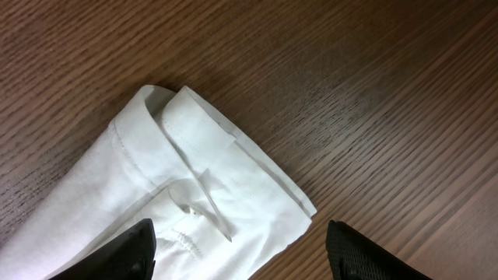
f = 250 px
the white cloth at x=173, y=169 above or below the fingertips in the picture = Above.
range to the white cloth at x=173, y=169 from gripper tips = 78 millimetres.
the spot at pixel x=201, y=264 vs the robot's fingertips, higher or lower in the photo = Lower.
